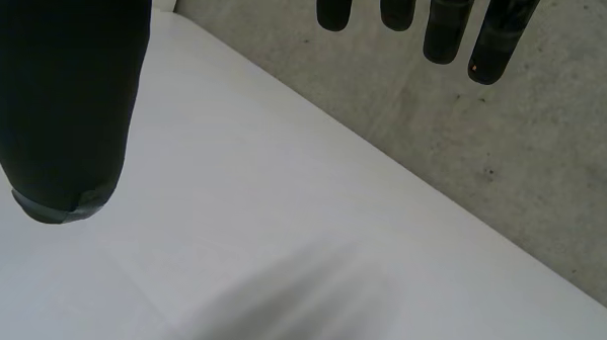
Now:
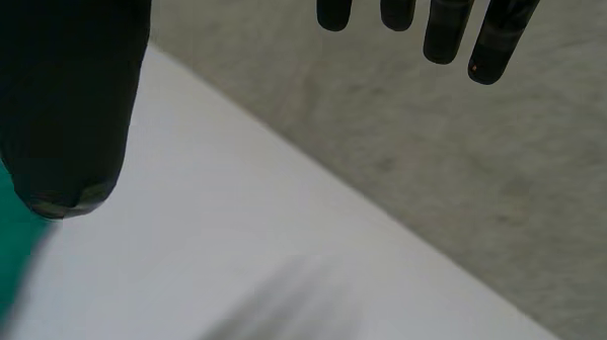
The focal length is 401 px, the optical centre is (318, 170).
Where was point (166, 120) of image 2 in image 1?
[276, 133]
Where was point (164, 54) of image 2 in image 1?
[258, 67]
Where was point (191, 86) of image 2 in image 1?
[287, 98]
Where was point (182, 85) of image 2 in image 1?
[280, 98]
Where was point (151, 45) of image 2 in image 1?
[245, 59]
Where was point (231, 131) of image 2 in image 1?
[332, 142]
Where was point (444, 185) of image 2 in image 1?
[555, 197]
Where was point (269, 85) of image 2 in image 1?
[363, 96]
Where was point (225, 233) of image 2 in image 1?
[354, 246]
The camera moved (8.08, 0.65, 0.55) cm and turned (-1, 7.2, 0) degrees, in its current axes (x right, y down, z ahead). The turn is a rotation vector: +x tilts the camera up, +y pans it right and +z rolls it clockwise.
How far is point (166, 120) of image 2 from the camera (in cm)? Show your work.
Match in image 1: (276, 133)
Lens distortion: small
Without the rotation = (276, 133) rotated by (1, -7.2, 0) degrees = (224, 125)
Parallax in x = 224 - 166 = 58 px
Pixels from centre = 224 - 318 = -94 px
Depth = (focal length * move right - pixels from centre * move ahead) / parallax = (401 * 8.08 - (-94) * 0.55) / 58 = (3240.08 - (-51.7)) / 58 = 3291.78 / 58 = 56.8 cm
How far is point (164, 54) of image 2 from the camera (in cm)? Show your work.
Match in image 1: (258, 67)
Lens distortion: small
Without the rotation = (258, 67) rotated by (1, -7.2, 0) degrees = (205, 57)
Parallax in x = 205 - 164 = 41 px
Pixels from centre = 205 - 318 = -113 px
Depth = (focal length * move right - pixels from centre * move ahead) / parallax = (401 * 8.08 - (-113) * 0.55) / 41 = (3240.08 - (-62.15)) / 41 = 3302.23 / 41 = 80.5 cm
